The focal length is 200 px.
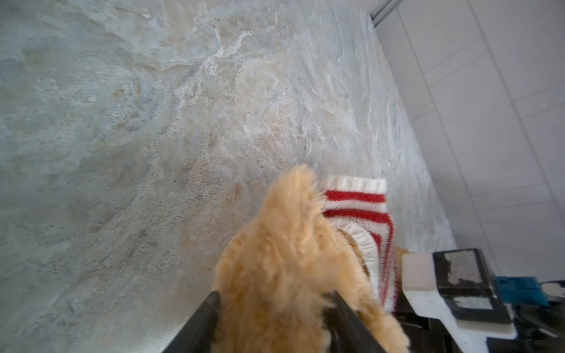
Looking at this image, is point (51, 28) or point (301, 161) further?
point (301, 161)

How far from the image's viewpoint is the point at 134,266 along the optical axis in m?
0.174

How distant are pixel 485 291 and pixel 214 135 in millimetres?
256

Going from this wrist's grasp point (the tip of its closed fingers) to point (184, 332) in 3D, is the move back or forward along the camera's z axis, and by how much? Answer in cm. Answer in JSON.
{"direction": "back", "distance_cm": 2.7}

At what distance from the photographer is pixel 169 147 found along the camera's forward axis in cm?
21.1

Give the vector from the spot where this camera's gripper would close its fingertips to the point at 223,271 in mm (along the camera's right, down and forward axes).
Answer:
(-24, -12, 5)

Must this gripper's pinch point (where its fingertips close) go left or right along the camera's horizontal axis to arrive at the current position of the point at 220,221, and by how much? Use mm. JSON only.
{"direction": "left", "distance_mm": 57}

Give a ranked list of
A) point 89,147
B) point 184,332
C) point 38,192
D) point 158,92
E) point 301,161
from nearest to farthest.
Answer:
point 184,332
point 38,192
point 89,147
point 158,92
point 301,161

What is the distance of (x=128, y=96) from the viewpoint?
0.202 metres

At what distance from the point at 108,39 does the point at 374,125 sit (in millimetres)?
464

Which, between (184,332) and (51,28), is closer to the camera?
(184,332)

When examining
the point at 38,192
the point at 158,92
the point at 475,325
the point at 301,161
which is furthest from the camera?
the point at 301,161

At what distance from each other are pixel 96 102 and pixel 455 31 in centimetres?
75.1

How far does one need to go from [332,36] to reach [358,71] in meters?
0.092

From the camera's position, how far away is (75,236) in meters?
0.159

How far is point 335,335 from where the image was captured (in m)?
0.079

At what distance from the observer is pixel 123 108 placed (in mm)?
197

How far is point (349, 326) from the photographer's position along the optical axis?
0.069 metres

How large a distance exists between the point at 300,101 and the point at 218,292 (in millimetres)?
314

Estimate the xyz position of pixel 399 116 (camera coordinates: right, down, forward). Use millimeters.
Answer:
(335, -177, 520)

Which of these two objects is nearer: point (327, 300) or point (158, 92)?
point (327, 300)

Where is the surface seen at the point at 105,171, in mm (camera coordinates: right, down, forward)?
(-152, -14, 179)

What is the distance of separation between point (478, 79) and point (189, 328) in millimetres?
725

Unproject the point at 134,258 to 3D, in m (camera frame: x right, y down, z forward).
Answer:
(-0.123, 0.058, 0.175)

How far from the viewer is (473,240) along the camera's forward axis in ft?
1.771

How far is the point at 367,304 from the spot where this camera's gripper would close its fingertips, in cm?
4.9

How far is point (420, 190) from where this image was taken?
487 millimetres
